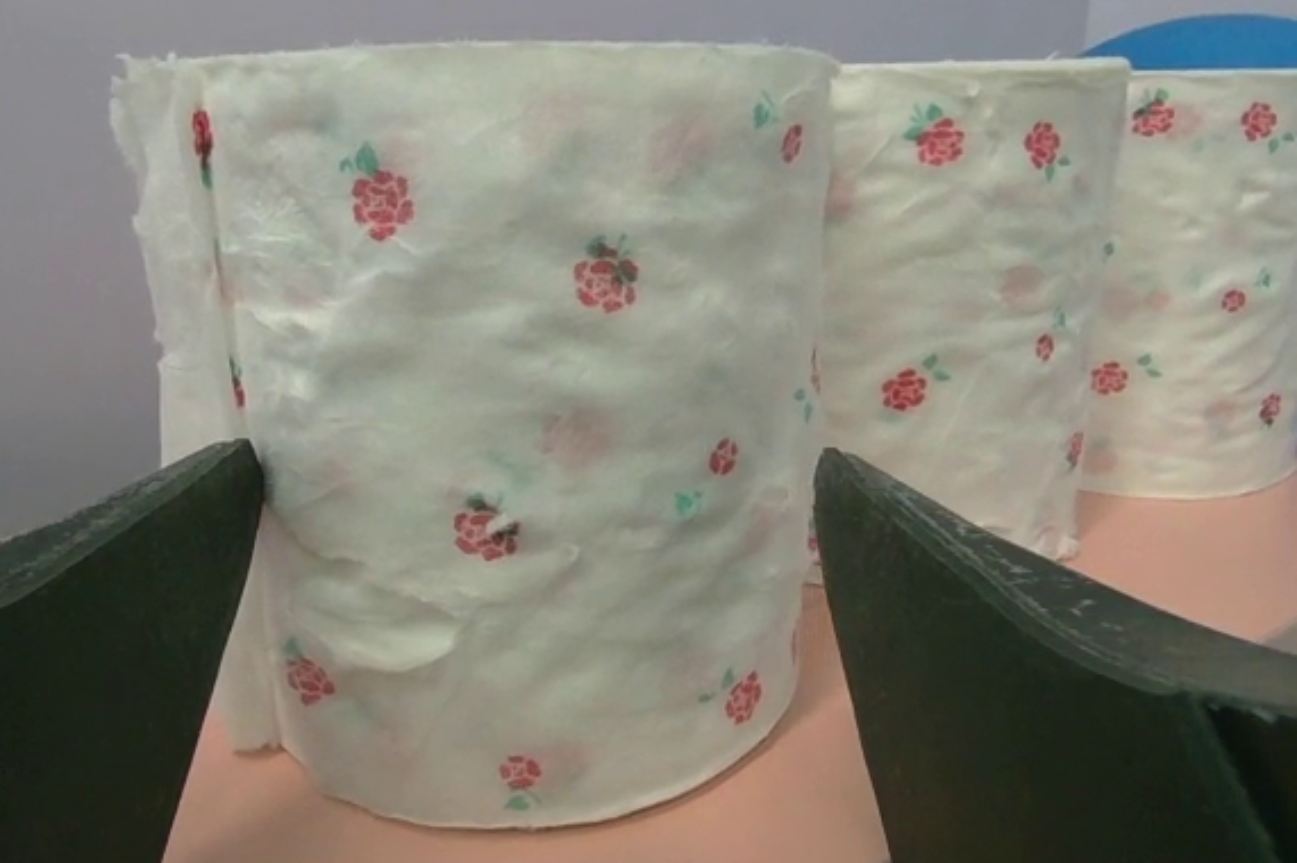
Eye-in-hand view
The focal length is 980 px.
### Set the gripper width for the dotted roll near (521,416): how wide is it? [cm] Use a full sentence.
The dotted roll near (521,416) is roughly 10.6 cm across.

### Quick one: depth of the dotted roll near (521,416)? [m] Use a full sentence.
The camera sees the dotted roll near (521,416) at a depth of 0.128 m.

